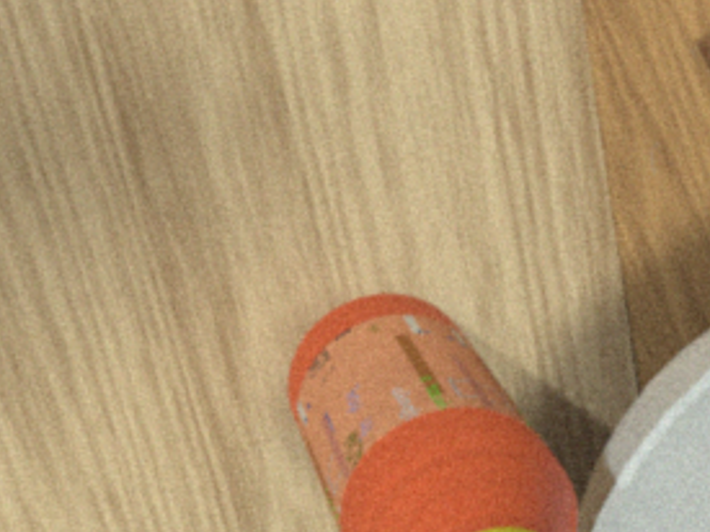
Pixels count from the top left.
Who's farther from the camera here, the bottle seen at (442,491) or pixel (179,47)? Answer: Pixel (179,47)
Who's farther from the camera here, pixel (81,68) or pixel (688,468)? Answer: Pixel (688,468)
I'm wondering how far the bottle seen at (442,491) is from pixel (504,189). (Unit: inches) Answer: Roughly 4.1 in
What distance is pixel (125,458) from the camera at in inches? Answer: Roughly 14.1 in
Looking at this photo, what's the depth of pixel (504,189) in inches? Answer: Roughly 14.0 in
